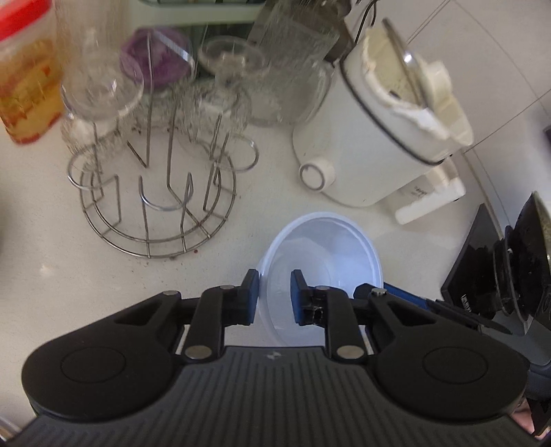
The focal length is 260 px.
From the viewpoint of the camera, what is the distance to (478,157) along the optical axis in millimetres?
620

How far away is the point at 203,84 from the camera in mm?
197

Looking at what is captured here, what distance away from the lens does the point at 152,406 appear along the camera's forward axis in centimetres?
3.8

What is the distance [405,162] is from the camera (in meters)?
0.23

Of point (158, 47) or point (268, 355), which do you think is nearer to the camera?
point (268, 355)

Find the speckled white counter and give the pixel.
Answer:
[45,248]

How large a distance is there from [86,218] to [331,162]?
26.5 cm

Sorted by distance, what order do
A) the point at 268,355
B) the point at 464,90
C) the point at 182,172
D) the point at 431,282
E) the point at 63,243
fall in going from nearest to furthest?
the point at 268,355 < the point at 63,243 < the point at 182,172 < the point at 431,282 < the point at 464,90

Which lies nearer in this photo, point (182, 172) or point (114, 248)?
point (114, 248)

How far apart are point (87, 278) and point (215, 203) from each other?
0.15 meters

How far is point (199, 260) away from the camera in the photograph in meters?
0.24

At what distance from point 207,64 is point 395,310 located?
0.20m

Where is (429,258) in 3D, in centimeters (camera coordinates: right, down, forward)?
(26.2, 7.4, 37.9)

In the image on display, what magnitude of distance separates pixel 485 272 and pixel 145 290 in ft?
2.15

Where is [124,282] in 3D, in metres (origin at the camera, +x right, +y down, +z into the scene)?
(-0.136, 0.061, 0.198)

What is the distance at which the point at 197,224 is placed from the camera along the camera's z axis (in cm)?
24.6

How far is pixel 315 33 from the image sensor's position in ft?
0.70

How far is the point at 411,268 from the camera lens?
0.35 metres
